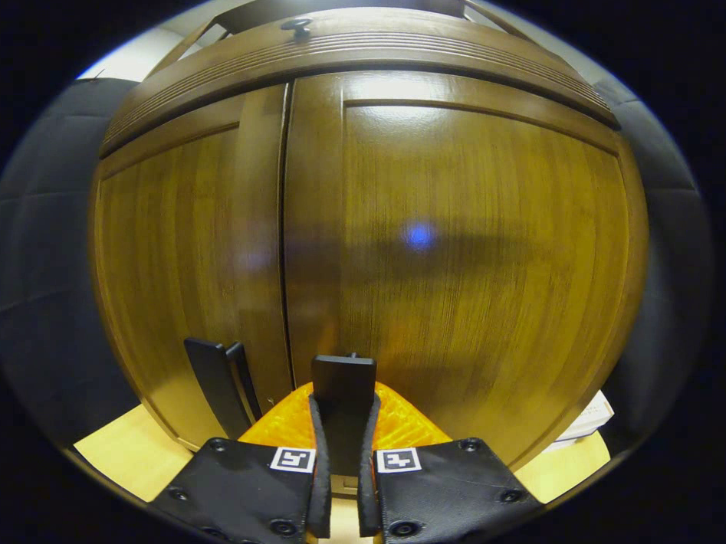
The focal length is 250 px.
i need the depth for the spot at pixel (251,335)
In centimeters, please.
Around 14.1 centimetres.
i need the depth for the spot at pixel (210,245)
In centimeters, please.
Around 13.5 centimetres.
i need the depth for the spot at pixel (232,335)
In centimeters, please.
Around 14.5 centimetres.
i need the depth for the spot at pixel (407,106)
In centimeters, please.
Around 10.8 centimetres.
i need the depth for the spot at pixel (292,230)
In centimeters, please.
Around 12.5 centimetres.
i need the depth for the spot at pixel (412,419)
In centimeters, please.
Around 8.8 centimetres.
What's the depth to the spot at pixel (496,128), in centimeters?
Around 10.3 centimetres.
